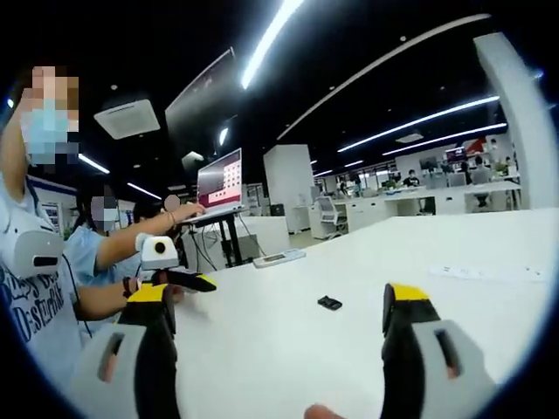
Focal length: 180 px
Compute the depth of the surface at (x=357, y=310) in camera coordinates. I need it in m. 0.22
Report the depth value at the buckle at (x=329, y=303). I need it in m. 0.26
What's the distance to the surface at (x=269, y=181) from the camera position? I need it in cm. 521
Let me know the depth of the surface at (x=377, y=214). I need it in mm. 2342
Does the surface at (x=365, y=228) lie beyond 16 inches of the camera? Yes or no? Yes
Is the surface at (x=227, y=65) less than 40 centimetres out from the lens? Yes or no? No
